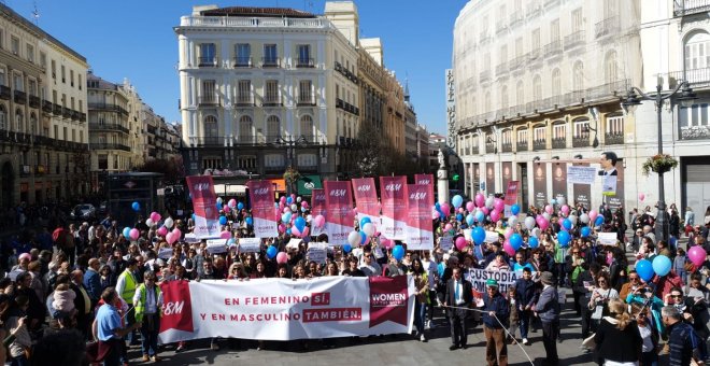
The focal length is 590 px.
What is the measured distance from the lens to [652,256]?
38.3 feet

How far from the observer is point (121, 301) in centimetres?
881

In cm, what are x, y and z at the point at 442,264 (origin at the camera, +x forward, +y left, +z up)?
(1205, -180, -167)

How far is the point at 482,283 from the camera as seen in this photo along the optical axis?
9930 mm

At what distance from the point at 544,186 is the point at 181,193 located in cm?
2977

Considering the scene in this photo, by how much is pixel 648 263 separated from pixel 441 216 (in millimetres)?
11060

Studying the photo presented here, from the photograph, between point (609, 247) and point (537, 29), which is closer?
point (609, 247)

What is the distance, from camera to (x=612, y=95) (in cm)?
2995

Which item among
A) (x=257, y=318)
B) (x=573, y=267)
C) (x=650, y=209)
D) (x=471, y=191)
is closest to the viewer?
(x=257, y=318)

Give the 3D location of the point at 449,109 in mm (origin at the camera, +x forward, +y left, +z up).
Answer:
(61188, -9839, 7702)

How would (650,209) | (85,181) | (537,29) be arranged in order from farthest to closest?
(85,181) → (537,29) → (650,209)

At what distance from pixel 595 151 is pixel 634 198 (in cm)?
352

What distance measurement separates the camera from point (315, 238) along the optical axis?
18.0m

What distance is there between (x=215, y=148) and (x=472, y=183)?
838 inches

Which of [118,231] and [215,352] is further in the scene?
[118,231]

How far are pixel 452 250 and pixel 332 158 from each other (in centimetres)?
3660

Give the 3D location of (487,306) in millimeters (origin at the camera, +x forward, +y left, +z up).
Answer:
(9227, -2094, -1941)

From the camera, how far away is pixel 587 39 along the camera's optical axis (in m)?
32.4

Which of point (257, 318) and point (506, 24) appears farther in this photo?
point (506, 24)

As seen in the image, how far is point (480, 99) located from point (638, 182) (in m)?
18.4

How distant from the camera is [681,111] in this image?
27375 mm

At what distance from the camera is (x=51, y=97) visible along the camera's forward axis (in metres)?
50.8

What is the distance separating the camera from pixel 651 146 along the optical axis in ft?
93.0
